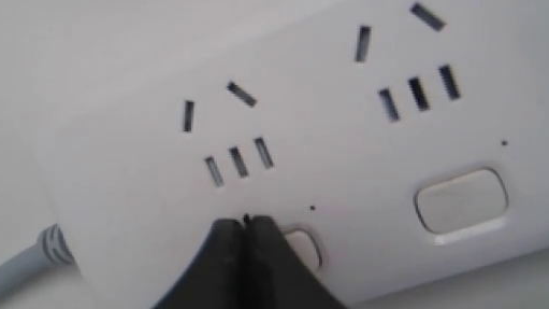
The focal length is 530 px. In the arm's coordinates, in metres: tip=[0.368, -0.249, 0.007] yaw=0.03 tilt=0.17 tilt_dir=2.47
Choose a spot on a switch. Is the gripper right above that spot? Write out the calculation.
Switch: at (306, 247)
Where the gripper would land: (264, 214)
Gap right in the picture ~ 0.012 m
Gap up in the picture ~ 0.008 m (measured parallel to the ground, though from here the point appears below the landing spot)
Picture right, in the arm's axes = (cos(yaw), sin(yaw)) = (cos(0.03), sin(0.03)) = (1.000, 0.030)
Picture up, in the arm's axes = (-sin(yaw), cos(yaw)) = (-0.030, 1.000)
Move = gap right * picture right + gap up * picture up = 0.012 * (1.000, 0.030) + 0.008 * (-0.030, 1.000) = (0.012, 0.008) m
New position = tip + move = (0.368, -0.249) + (0.012, 0.008) = (0.380, -0.241) m
Length of the move = sqrt(0.012**2 + 0.008**2) = 0.014 m
Lined up (within 0.02 m)? 0.014 < 0.02, so yes
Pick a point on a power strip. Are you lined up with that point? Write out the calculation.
Power strip: at (351, 136)
Where the gripper would land: (264, 214)
Gap right in the picture ~ 0.022 m
Gap up in the picture ~ 0.031 m
Picture right, in the arm's axes = (cos(yaw), sin(yaw)) = (cos(0.03), sin(0.03)) = (1.000, 0.030)
Picture up, in the arm's axes = (-sin(yaw), cos(yaw)) = (-0.030, 1.000)
Move = gap right * picture right + gap up * picture up = 0.022 * (1.000, 0.030) + 0.031 * (-0.030, 1.000) = (0.021, 0.032) m
New position = tip + move = (0.368, -0.249) + (0.021, 0.032) = (0.389, -0.217) m
Length of the move = sqrt(0.021**2 + 0.032**2) = 0.038 m
Lined up (within 0.02 m)? 0.038 >= 0.02, so no
